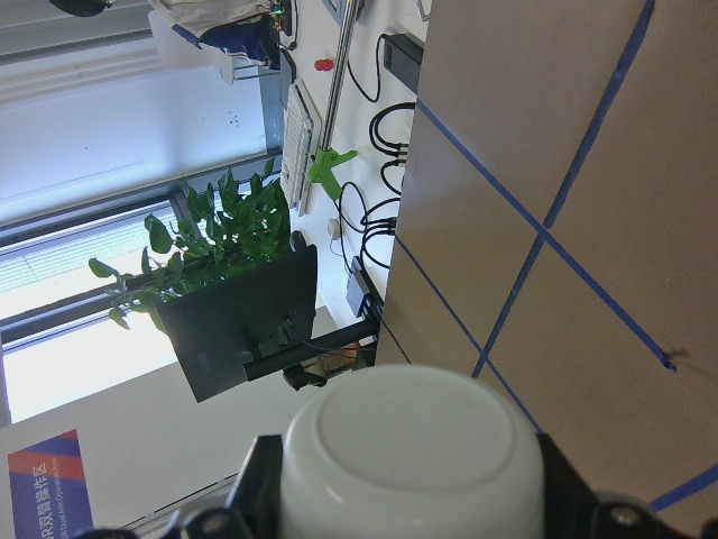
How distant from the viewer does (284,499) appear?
0.118 meters

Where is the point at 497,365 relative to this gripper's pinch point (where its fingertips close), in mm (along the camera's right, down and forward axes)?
(163, 66, 510)

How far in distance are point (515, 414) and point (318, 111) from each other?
109.2 centimetres

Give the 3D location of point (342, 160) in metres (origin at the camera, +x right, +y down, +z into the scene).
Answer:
(-0.036, -0.209, 0.996)

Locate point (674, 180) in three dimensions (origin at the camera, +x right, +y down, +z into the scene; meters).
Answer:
(0.220, -0.063, 0.365)

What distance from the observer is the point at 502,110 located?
0.501m

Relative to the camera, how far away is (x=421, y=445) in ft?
0.389

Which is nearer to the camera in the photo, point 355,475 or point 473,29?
point 355,475

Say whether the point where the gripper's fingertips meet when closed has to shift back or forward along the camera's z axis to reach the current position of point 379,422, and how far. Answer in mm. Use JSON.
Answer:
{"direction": "back", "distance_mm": 35}

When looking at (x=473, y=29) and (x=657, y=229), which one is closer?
(x=657, y=229)

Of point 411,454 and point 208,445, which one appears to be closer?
point 411,454

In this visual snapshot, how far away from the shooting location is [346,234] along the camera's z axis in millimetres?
1229

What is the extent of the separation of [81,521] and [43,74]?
8.104 feet

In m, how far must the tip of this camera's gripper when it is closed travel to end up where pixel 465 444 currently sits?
0.047

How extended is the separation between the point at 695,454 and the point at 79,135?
3770 mm

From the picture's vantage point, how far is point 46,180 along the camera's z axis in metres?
3.485

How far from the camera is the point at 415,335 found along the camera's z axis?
88.1 cm

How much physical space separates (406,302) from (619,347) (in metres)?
0.431

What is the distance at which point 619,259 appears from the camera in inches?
17.06

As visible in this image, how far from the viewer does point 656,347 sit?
16.88 inches

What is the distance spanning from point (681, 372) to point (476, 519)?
39.0cm

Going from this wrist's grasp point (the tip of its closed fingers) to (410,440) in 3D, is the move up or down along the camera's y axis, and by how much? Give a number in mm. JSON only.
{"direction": "up", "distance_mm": 18}

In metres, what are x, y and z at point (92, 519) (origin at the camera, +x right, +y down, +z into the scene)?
(-1.103, 1.024, 2.129)

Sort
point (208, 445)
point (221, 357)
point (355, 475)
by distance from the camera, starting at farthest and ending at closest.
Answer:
point (208, 445), point (221, 357), point (355, 475)

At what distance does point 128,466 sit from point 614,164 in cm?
240.4

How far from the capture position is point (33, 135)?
3.249 m

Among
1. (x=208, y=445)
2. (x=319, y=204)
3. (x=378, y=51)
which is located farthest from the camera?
(x=208, y=445)
